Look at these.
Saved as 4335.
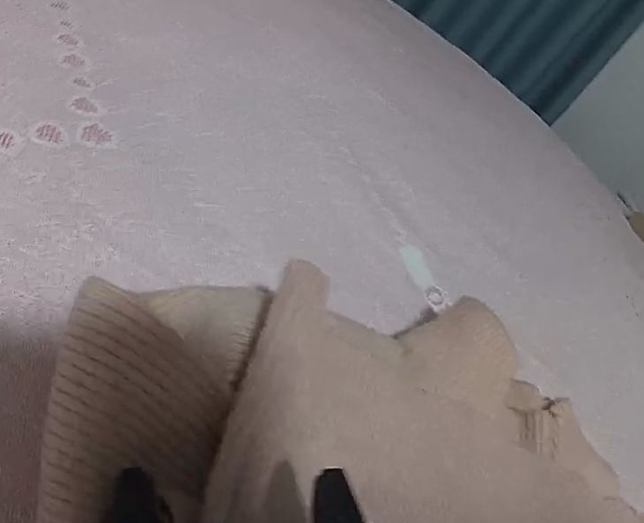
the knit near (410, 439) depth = 19.9cm
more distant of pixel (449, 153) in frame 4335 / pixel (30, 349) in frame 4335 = Pixel (449, 153) in frame 4335
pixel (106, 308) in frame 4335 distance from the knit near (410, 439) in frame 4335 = 12.8cm
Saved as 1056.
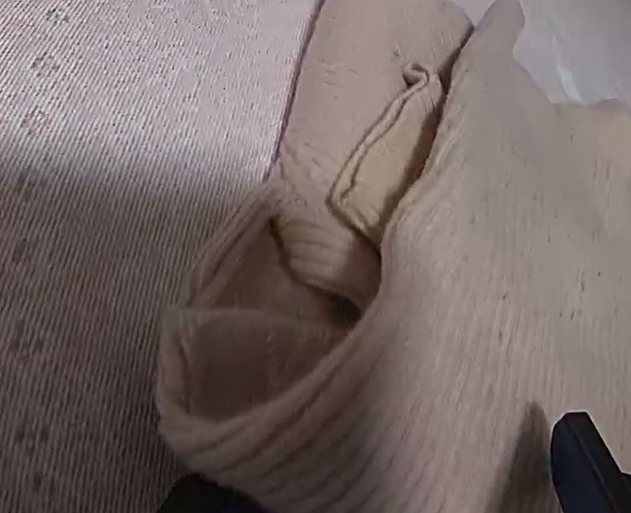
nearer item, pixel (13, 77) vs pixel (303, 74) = Pixel (13, 77)
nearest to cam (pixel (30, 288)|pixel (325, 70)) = Pixel (30, 288)
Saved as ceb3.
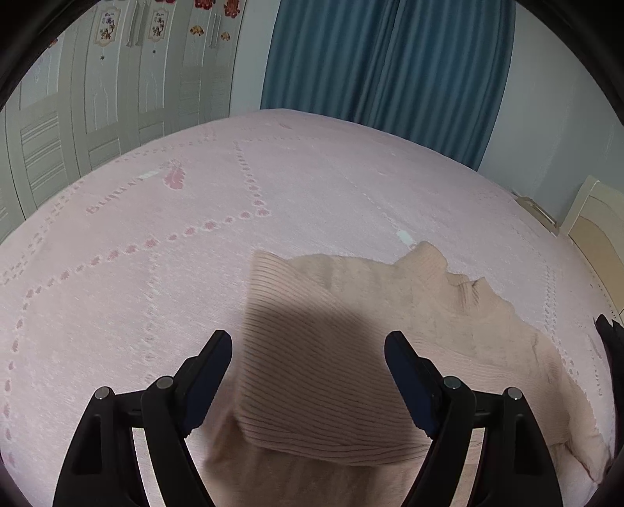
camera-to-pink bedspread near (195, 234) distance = 24.6cm
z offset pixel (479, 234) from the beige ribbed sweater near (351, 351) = 24.5cm
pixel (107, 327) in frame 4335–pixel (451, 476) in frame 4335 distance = 14.8cm
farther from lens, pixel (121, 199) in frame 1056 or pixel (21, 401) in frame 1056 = Pixel (121, 199) in frame 1056
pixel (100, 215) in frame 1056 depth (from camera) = 11.7cm
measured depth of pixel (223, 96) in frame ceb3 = 161.8cm
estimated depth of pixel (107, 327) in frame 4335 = 12.3cm
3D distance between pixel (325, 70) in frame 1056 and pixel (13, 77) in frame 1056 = 9.1cm
